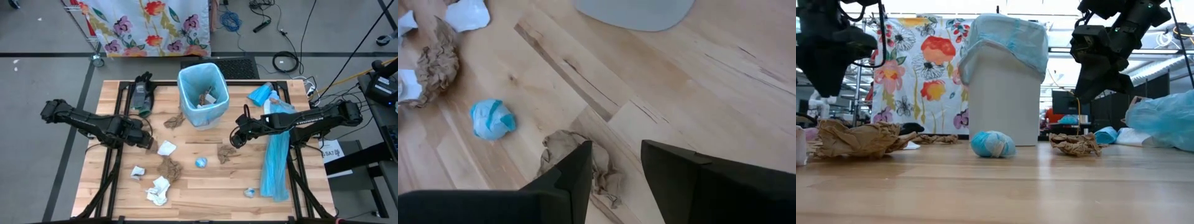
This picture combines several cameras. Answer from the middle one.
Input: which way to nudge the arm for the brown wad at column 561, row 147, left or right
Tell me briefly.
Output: Should be left.
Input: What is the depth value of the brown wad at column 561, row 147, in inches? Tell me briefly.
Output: That's 7.9 inches.
